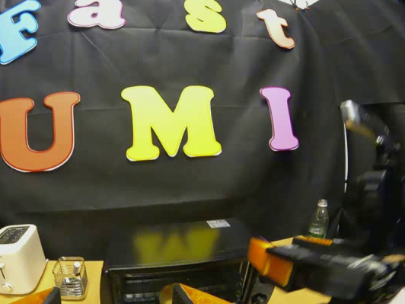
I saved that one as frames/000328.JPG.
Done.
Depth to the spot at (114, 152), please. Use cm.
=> Approximately 73.8 centimeters
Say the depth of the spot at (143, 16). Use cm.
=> Approximately 80.8 centimeters
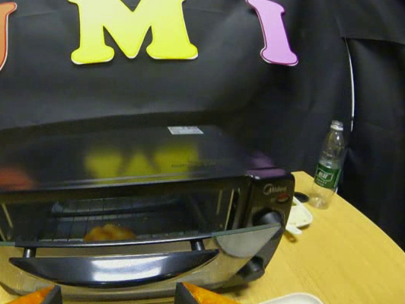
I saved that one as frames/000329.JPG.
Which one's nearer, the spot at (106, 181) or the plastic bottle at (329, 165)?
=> The spot at (106, 181)
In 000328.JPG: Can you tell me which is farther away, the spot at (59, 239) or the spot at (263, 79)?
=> The spot at (263, 79)
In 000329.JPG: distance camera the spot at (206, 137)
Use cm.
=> Approximately 32.7 centimeters
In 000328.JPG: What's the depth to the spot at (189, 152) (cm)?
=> Approximately 83.4 centimeters
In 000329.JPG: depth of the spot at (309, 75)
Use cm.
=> Approximately 77.1 centimeters
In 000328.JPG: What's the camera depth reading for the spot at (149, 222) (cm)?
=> Approximately 75.4 centimeters
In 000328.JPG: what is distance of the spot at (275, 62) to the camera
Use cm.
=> Approximately 98.0 centimeters
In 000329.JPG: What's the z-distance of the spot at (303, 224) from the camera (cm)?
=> Approximately 43.1 centimeters
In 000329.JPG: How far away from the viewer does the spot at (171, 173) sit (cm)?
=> Approximately 20.7 centimeters
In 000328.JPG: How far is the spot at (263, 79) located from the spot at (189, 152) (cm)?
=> Approximately 47.3 centimeters
